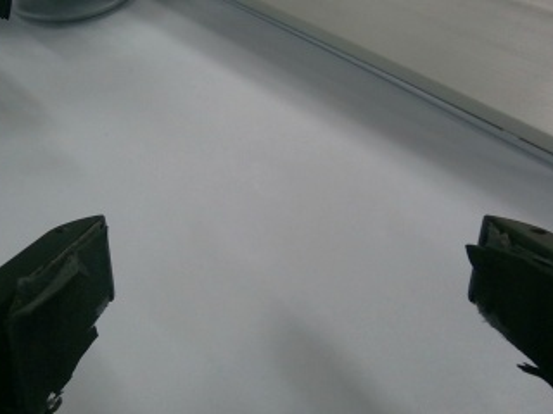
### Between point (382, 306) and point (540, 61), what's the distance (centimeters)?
20.4

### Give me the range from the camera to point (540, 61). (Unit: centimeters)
25.2

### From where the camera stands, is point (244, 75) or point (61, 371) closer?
point (61, 371)

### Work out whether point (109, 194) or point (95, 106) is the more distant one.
point (95, 106)

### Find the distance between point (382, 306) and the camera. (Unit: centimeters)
16.9

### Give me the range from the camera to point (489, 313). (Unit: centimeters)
8.6

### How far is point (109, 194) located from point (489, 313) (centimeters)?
18.4

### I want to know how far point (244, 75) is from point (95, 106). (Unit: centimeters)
10.4

